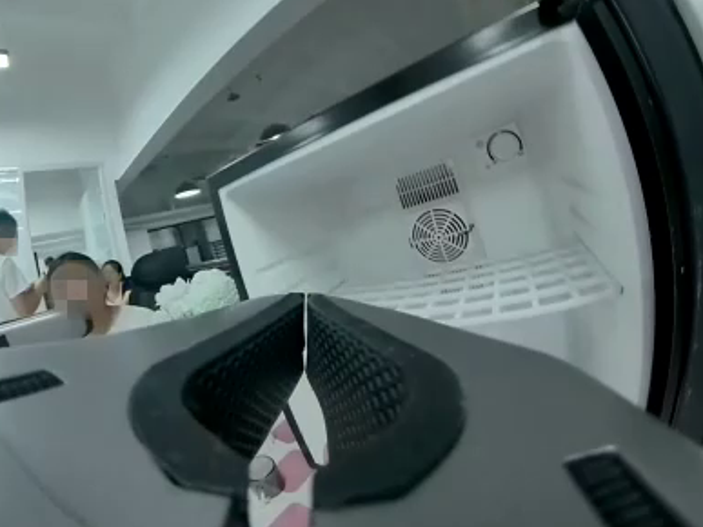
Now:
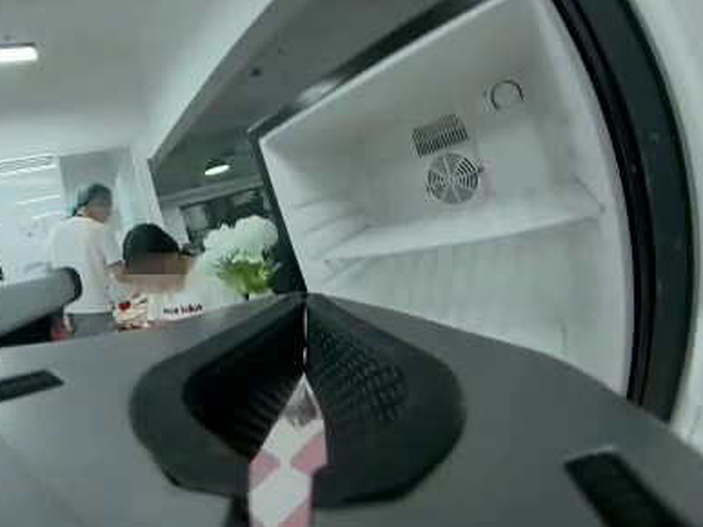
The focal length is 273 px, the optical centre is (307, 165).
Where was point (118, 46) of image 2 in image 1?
[96, 60]
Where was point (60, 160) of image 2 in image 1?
[24, 175]
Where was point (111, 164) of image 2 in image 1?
[78, 182]
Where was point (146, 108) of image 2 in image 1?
[118, 126]
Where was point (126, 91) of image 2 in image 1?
[99, 107]
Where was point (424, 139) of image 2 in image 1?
[409, 190]
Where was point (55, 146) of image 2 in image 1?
[20, 160]
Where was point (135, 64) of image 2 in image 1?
[111, 80]
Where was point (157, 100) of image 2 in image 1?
[129, 119]
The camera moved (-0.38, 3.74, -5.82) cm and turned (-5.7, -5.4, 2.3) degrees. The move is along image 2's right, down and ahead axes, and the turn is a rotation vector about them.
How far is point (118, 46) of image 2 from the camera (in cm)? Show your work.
Match in image 1: (96, 60)
Lens distortion: too large to triangulate
Depth ≈ 308.2 cm
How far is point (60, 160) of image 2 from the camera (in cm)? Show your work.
Match in image 1: (24, 175)
Lens distortion: too large to triangulate
Depth ≈ 261.2 cm
